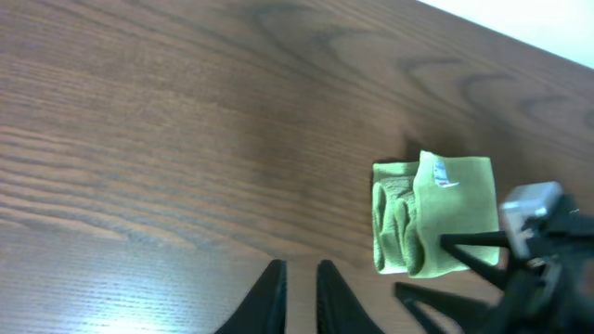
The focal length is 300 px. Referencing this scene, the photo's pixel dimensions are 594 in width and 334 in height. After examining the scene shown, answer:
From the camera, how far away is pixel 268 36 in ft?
1.11

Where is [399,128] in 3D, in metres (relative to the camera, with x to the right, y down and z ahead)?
(0.123, -0.048, 0.370)

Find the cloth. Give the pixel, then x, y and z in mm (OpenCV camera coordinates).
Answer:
(432,218), at (142, 54, 321)

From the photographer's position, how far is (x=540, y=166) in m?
0.43

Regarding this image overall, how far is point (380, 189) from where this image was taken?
34.0 centimetres

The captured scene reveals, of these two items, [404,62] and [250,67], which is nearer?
[250,67]

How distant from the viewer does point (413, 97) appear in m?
0.38

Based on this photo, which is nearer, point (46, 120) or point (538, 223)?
point (538, 223)

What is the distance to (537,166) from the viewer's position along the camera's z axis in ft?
1.41

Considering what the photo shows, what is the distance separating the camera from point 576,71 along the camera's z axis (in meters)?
0.48

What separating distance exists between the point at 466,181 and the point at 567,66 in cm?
32.6

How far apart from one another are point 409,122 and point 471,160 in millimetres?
85

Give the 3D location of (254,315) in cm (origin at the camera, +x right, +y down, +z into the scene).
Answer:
(-0.9, 3.0, 6.0)

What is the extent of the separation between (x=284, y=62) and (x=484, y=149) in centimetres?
29.1

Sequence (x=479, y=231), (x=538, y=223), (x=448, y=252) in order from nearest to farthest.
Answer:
(x=538, y=223) → (x=448, y=252) → (x=479, y=231)

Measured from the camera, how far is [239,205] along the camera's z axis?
302 millimetres

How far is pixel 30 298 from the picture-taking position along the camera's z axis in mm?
243

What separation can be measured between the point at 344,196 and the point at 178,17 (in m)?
0.26
